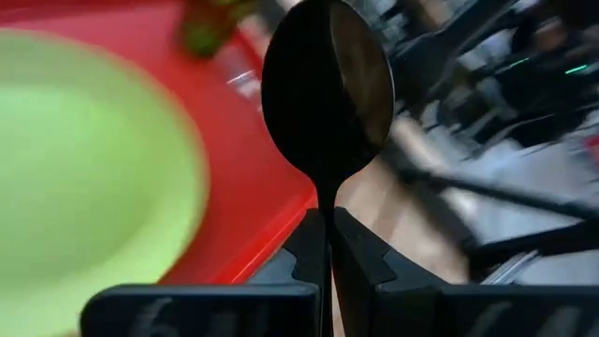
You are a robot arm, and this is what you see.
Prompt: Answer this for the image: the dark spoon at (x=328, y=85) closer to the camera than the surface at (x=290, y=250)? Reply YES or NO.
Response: NO

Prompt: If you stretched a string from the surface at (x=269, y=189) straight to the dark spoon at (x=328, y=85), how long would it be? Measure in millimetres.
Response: 291 mm

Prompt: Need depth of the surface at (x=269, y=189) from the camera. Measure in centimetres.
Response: 37.8 cm

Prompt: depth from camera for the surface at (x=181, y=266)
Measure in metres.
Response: 0.284 m

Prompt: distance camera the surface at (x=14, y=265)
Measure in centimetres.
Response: 21.8 cm

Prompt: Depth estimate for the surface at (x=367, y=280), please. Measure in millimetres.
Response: 63 mm

